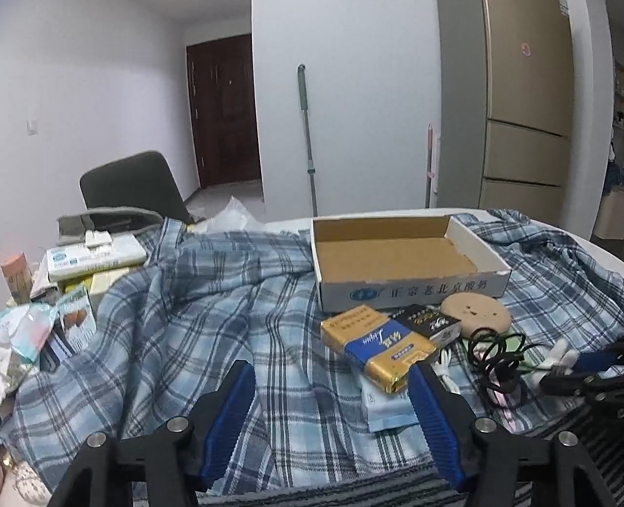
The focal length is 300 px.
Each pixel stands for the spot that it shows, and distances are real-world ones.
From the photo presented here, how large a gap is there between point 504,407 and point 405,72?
1.57m

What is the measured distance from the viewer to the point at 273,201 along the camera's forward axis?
1.58 m

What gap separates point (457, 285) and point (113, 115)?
2.69 metres

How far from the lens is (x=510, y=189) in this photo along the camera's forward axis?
1.07 m

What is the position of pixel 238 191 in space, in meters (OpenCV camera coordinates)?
(-0.967, -0.835, 3.836)

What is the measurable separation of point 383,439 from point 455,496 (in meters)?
0.08

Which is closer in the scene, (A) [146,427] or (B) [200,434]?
(B) [200,434]

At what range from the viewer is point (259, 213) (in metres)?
3.00

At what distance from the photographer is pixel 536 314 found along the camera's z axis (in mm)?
292

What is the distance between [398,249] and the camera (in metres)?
0.45

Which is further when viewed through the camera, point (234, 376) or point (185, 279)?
point (185, 279)

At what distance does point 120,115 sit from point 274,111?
5.412 ft

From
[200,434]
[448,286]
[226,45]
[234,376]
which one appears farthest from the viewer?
[226,45]

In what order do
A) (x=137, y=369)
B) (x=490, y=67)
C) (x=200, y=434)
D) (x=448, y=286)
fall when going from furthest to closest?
(x=490, y=67) → (x=448, y=286) → (x=137, y=369) → (x=200, y=434)

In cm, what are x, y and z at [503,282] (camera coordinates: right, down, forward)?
(23.9, 3.1, 31.9)

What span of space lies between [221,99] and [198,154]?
0.85m

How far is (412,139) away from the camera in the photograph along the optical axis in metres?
1.46

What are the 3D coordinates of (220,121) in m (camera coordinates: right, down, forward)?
(-1.262, -1.845, 3.718)

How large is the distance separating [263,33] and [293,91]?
0.36 m

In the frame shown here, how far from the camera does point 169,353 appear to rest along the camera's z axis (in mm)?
267

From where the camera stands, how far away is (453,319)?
0.841 ft

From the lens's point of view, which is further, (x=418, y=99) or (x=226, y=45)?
(x=226, y=45)

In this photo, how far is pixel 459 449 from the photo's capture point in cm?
5.8
